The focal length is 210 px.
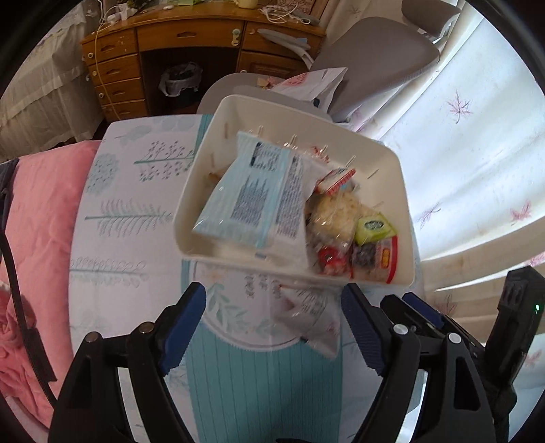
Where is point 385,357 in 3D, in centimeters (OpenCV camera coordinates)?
(4.3, 4.8, 6.0)

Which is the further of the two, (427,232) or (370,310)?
(427,232)

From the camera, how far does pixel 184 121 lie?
1.105 feet

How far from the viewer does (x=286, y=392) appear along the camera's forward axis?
0.777ft

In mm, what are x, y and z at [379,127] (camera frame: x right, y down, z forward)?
(301, -286, 474)

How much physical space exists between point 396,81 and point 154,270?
598 millimetres

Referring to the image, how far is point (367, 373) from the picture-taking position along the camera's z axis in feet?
0.886

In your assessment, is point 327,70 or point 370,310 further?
point 327,70

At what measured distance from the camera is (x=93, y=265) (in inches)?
8.90

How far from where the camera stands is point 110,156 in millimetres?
282

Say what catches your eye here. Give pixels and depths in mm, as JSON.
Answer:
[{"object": "round table", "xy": [129, 211], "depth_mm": 266}, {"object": "green packet", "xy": [373, 227], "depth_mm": 288}, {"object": "red-edged packet", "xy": [388, 261], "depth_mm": 281}, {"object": "light-blue packet", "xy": [245, 198], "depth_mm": 221}, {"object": "white bin", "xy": [405, 218], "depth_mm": 282}]

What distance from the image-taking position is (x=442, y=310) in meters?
0.291

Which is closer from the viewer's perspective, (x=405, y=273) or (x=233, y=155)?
(x=405, y=273)

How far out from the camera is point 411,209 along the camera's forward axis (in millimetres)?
400

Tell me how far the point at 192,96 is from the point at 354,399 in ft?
5.168

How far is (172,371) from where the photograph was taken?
213mm

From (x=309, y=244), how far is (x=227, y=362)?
20.1 centimetres

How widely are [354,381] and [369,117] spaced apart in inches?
27.10
